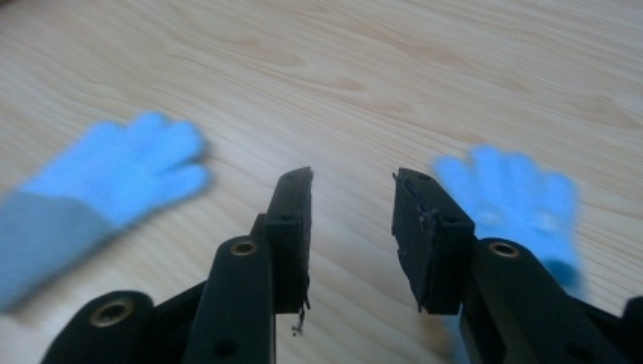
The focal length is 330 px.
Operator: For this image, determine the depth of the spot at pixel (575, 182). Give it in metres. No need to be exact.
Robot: Around 0.19 m.
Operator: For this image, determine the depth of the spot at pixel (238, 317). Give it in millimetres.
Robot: It's roughly 53 mm from the lens.
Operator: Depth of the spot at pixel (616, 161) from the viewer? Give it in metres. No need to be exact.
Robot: Roughly 0.19 m from the viewpoint.
